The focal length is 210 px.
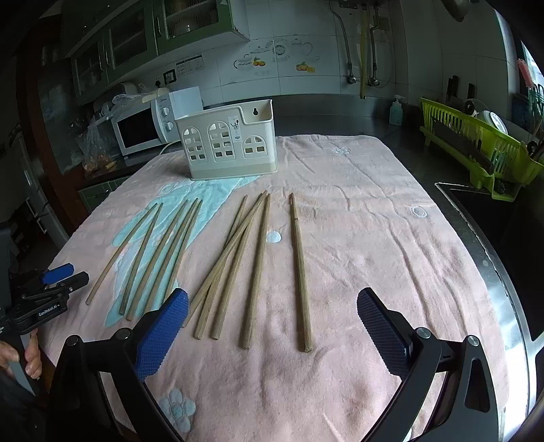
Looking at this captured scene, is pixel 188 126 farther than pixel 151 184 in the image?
No

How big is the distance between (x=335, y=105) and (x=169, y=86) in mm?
987

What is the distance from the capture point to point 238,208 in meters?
0.324

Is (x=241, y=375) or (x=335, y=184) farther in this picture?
(x=335, y=184)

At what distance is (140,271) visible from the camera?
0.244 metres

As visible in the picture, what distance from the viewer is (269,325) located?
6.94 inches

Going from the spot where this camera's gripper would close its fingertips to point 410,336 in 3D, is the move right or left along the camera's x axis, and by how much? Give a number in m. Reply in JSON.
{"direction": "right", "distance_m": 0.054}

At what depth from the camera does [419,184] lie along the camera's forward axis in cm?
33.2

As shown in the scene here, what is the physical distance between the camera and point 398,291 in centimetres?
17.9

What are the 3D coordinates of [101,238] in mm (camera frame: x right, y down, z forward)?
(-337, 13, 315)

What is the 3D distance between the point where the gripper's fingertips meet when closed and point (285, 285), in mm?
83

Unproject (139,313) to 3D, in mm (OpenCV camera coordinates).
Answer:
(-152, 95, 193)

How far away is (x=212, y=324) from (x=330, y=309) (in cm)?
11.4

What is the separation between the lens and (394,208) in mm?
276

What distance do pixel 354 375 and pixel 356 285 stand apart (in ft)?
0.304

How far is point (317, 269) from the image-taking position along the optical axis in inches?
8.60

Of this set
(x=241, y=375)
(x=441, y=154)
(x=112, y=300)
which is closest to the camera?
(x=241, y=375)

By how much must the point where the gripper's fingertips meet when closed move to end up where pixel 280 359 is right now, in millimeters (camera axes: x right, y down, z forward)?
(7, 69, 21)

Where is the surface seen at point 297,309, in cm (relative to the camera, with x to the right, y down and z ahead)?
(2.5, 7.3, 18.7)

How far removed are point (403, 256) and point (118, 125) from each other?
4.169 feet

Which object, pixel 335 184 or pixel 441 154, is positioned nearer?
pixel 335 184

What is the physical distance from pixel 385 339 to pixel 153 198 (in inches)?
17.91

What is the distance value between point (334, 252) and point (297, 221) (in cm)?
6.7

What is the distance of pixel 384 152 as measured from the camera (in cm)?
45.6

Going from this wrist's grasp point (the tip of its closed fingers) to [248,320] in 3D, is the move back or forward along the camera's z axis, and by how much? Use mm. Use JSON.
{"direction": "forward", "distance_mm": 47}

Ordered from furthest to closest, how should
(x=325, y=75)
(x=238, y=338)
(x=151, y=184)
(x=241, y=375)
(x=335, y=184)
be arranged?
(x=325, y=75) → (x=151, y=184) → (x=335, y=184) → (x=238, y=338) → (x=241, y=375)

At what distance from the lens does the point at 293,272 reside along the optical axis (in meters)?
0.219
